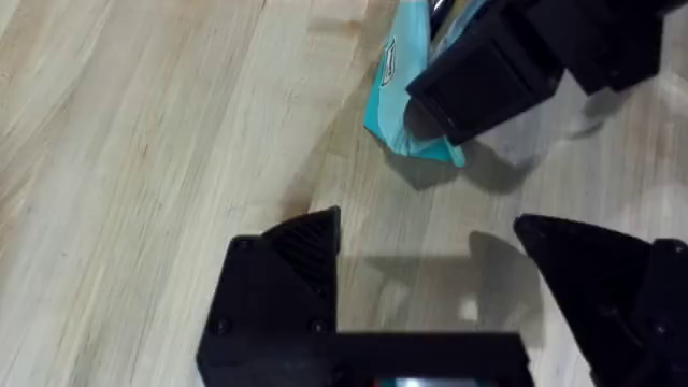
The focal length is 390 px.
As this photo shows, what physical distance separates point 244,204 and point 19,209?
0.613 ft

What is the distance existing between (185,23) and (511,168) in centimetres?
30.7

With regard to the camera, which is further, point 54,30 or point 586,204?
point 54,30

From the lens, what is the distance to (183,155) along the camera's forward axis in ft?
1.060

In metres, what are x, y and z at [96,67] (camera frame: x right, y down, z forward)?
(-0.217, -0.116, 0.347)

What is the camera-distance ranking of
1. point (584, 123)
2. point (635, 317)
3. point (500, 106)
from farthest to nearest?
1. point (584, 123)
2. point (500, 106)
3. point (635, 317)

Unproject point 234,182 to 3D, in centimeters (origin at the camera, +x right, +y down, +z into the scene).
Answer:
(-8.5, -1.2, 31.5)

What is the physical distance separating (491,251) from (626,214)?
10.4 centimetres

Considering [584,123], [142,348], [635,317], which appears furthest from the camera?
[584,123]

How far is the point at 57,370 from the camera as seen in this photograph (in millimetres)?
290

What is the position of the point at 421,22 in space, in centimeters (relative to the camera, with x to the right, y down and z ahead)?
(4.5, -9.8, 22.0)

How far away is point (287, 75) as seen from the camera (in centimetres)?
33.4

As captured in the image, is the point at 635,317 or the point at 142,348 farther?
the point at 142,348

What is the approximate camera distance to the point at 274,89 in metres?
0.332

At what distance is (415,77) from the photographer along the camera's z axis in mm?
221

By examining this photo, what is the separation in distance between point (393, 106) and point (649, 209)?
208 millimetres

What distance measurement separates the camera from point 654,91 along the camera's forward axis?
0.314 m

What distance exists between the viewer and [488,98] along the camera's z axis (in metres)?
0.181

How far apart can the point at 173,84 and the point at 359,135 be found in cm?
16.8

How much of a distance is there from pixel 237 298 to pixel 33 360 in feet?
0.854

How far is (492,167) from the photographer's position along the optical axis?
306 millimetres

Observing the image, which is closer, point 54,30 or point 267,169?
point 267,169

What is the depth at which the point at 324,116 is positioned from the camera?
0.324m
